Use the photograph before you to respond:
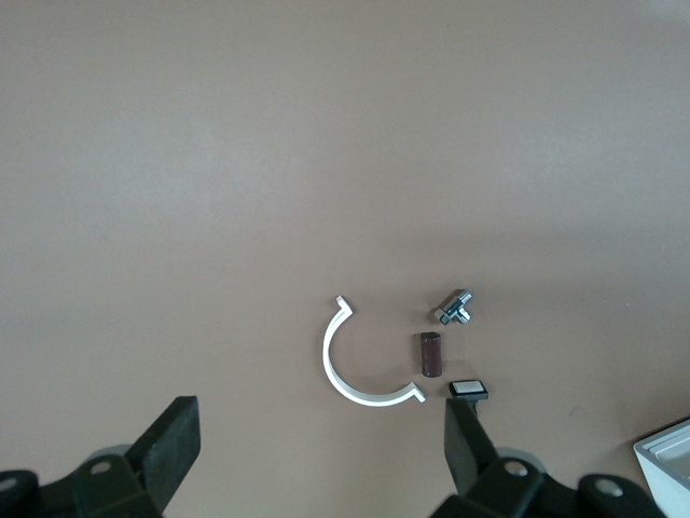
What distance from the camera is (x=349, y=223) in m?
0.597

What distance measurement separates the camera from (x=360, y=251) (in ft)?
1.980

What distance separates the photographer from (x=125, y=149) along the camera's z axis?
571mm

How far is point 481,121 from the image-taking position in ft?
1.908

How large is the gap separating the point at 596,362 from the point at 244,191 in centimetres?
59.0

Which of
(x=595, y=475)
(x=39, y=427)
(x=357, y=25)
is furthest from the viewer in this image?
(x=39, y=427)

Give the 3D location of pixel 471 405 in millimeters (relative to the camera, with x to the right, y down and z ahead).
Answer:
(183, 210, 619)

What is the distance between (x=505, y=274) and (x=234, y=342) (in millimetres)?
412

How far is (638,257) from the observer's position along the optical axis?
618 millimetres

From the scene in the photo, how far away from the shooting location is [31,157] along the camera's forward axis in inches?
22.40

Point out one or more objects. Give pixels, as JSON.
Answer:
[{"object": "white half ring", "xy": [341, 385]}]

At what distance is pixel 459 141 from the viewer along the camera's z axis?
585mm

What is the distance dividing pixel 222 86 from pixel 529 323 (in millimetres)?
556

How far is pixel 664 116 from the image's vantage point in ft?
1.929

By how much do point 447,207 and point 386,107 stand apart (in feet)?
0.538

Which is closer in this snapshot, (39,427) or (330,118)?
(330,118)

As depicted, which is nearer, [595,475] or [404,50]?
[595,475]

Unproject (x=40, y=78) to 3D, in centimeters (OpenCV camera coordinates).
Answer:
(-41.2, -24.8, 55.4)
